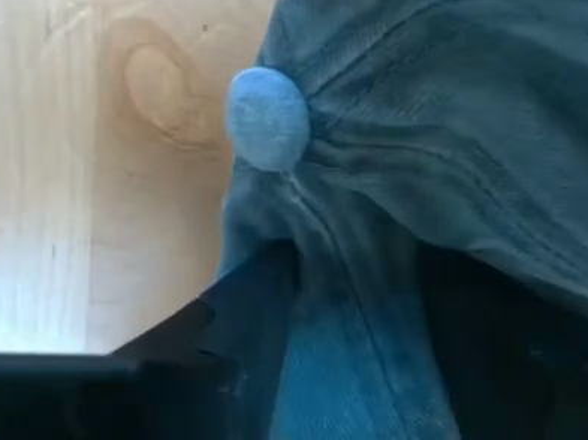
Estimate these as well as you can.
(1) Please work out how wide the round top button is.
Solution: 0.014 m
